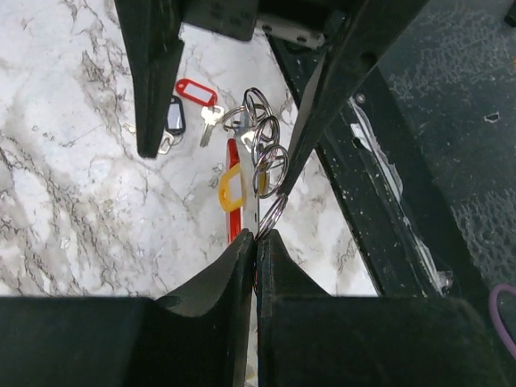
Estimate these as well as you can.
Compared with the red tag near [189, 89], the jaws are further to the right in the image.
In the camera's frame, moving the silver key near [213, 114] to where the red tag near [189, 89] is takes 3 cm to the left, 3 cm up and 0 cm forward.
